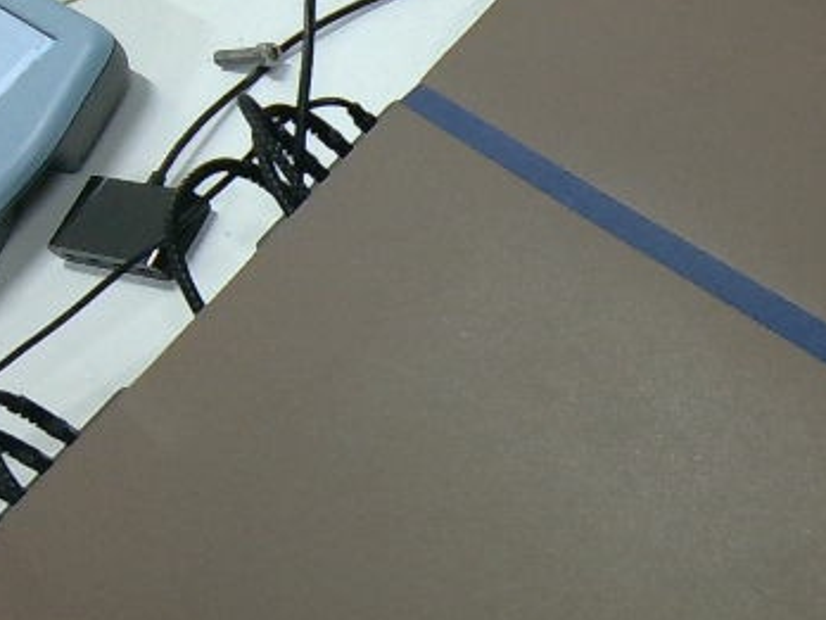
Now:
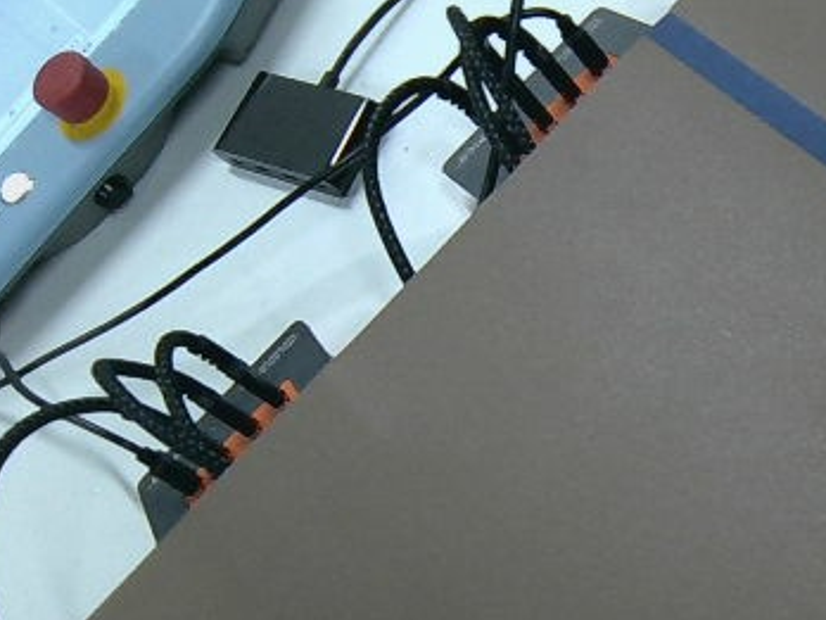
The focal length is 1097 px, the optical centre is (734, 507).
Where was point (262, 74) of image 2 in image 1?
[94, 178]
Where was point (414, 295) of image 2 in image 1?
[200, 328]
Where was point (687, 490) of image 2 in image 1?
[431, 466]
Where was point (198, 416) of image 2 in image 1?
[19, 472]
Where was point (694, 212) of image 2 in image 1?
[439, 240]
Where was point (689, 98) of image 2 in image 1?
[437, 149]
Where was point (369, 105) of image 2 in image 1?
[183, 193]
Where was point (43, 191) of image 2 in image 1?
out of view
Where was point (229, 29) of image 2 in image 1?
[61, 140]
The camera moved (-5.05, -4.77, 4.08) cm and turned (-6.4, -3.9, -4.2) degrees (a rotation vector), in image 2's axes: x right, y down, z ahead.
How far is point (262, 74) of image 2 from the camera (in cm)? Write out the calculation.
Same point in image 1: (94, 178)
Lens distortion: small
Corrected for the turn = (94, 178) rotated by (6.4, 3.9, 4.2) degrees = (196, 10)
Shift in x = 196 − 262 = -66 px
Pixels from centre = 196 − 734 = -538 px
Depth = (focal length × move right − pixels from centre × move ahead) ÷ shift = (1097 × (-5.05) − (-538) × 4.08) ÷ (-66) = (-5539.85 − (-2195.04)) ÷ (-66) = -3344.81 ÷ (-66) = 50.7 cm
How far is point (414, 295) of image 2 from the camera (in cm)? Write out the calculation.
Same point in image 1: (200, 328)
Lens distortion: small
Corrected for the turn = (200, 328) rotated by (6.4, 3.9, 4.2) degrees = (296, 171)
Shift in y = 171 − 295 = -124 px
Pixels from centre = 171 − 507 = -336 px
Depth = (focal length × move down − pixels from centre × move ahead) ÷ shift = (1097 × (-4.77) − (-336) × 4.08) ÷ (-124) = (-5232.69 − (-1370.88)) ÷ (-124) = -3861.81 ÷ (-124) = 31.1 cm
